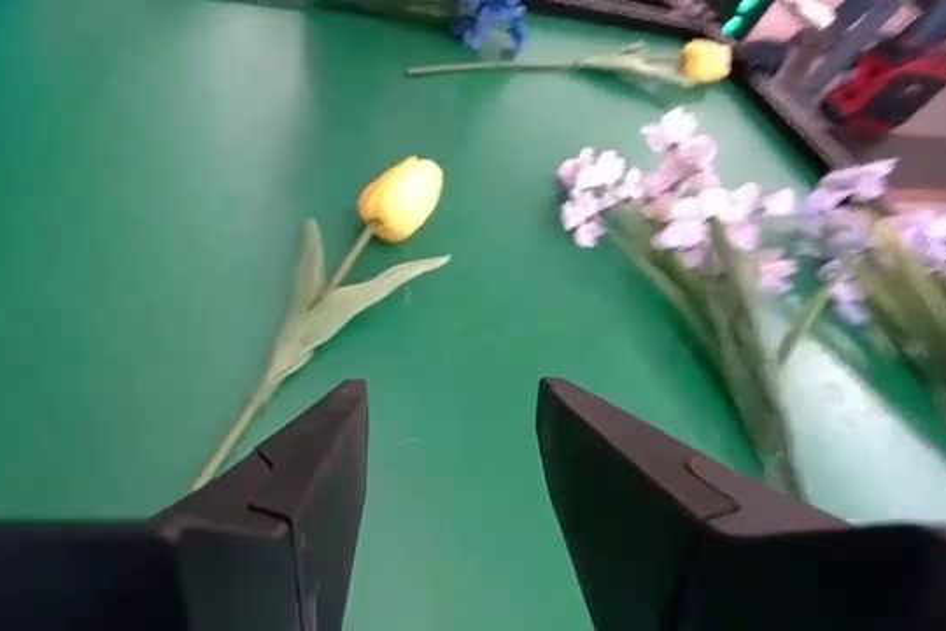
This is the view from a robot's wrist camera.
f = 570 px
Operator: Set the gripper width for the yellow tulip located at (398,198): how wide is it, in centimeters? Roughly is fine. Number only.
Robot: 3
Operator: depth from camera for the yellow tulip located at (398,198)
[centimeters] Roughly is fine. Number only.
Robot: 28
